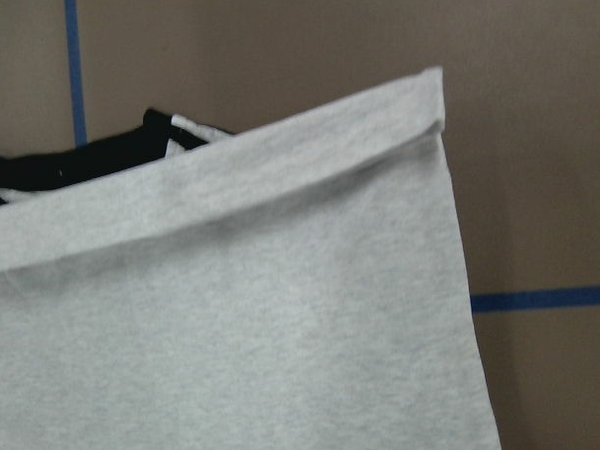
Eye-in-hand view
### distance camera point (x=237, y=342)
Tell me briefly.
Approximately 27.6cm.

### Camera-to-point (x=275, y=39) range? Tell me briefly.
Point (x=275, y=39) sits about 28.3cm away.

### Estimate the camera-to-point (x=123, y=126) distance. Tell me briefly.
Roughly 31.4cm.

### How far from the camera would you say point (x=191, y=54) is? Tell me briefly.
Point (x=191, y=54) sits about 30.0cm away.

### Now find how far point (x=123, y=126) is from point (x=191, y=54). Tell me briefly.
The distance is about 6.8cm.

